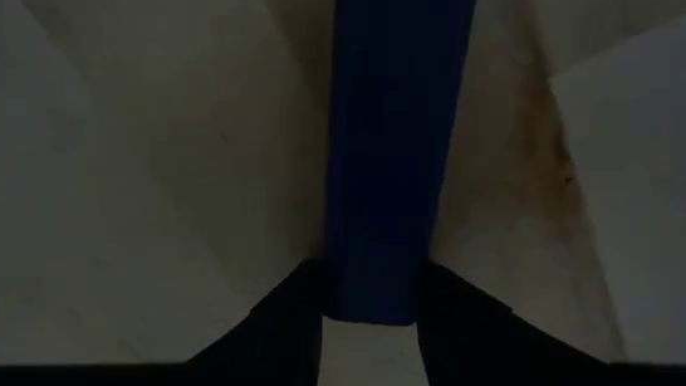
1. Could you estimate how far the dark purple block at x=393, y=164 is from the camera?
Looks like 3.3 in.
2. Could you estimate how far the spot at pixel x=650, y=248 is from the camera?
Looks like 4.0 in.
3. Could you estimate how far the spot at pixel x=122, y=242 is from the camera?
Looks like 4.2 in.
4. Could you estimate how far the spot at pixel x=544, y=120 is from the camera?
Looks like 3.5 in.
5. Could you estimate how far the spot at pixel x=4, y=116 is from the camera?
Looks like 3.7 in.
6. Could you estimate how far the spot at pixel x=372, y=81 is from the camera?
Looks like 3.0 in.
